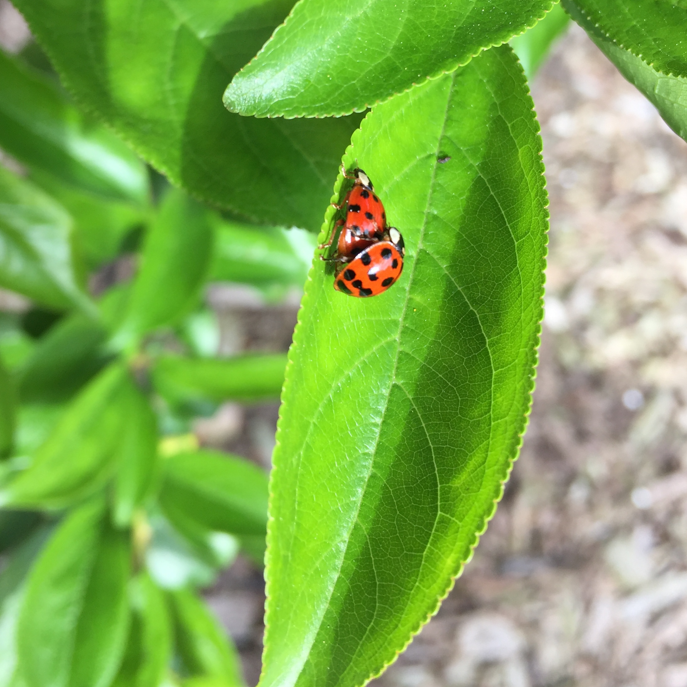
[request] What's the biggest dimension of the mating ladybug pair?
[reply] 0.4 inches
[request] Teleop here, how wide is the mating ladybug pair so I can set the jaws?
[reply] 0.3 inches
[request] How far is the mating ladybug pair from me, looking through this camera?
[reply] 3.6 inches
